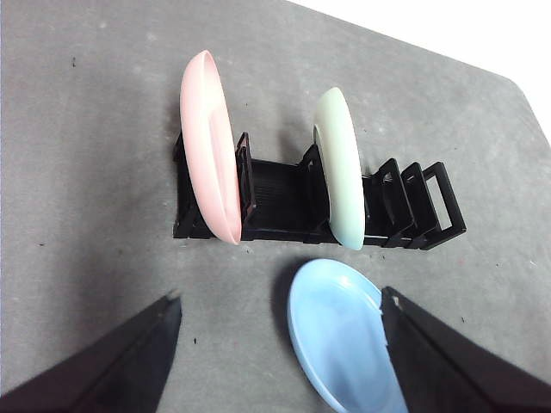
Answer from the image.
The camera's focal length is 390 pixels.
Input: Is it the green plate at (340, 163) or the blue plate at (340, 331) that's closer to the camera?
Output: The green plate is nearer the lens.
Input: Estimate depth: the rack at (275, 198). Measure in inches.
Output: Roughly 20.9 inches.
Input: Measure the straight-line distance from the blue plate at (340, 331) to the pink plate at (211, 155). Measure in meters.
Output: Somewhere around 0.289 meters.
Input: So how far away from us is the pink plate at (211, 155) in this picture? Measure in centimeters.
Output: Roughly 32.3 centimeters from the viewpoint.
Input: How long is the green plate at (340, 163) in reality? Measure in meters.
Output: I make the green plate at (340, 163) about 0.180 meters.
